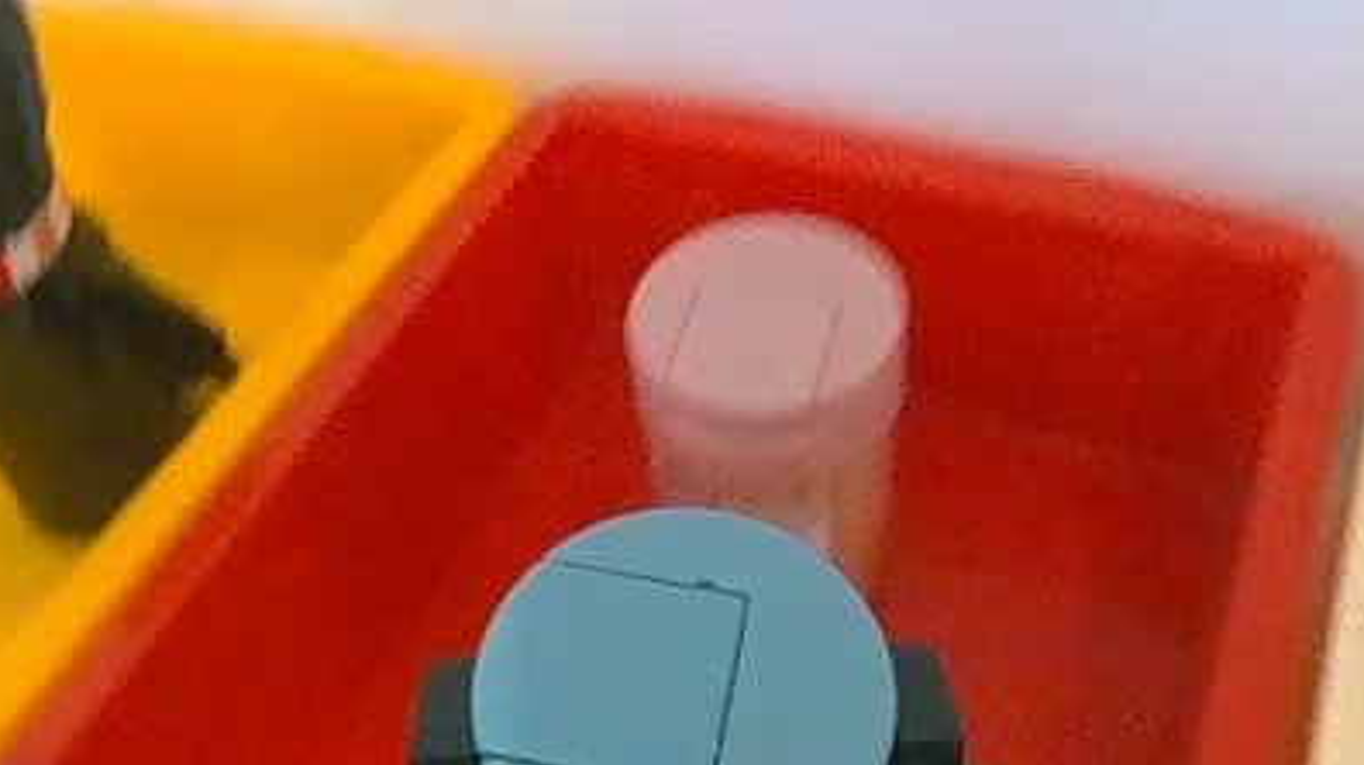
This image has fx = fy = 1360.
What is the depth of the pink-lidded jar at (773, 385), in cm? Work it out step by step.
Actual size ≈ 5.0 cm
Edges: (628, 360), (899, 407)
Size in the image = √((899 - 628)² + (407 - 360)²) = 275 px
Depth = focal length × actual size / size in the image = 1360 × 5.0 / 275 = 24.7 cm
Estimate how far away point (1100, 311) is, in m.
0.29
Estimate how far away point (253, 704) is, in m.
0.26
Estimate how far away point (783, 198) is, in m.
0.30
